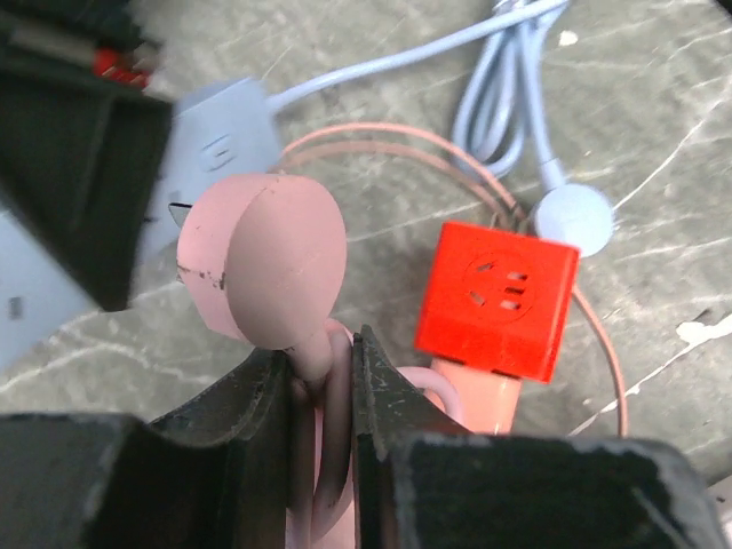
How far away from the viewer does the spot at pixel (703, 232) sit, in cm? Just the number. 27
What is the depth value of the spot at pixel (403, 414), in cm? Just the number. 8
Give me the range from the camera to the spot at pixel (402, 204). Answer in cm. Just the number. 28
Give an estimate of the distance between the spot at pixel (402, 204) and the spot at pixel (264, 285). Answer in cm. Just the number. 20
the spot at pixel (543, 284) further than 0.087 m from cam yes
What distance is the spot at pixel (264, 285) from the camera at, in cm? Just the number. 9
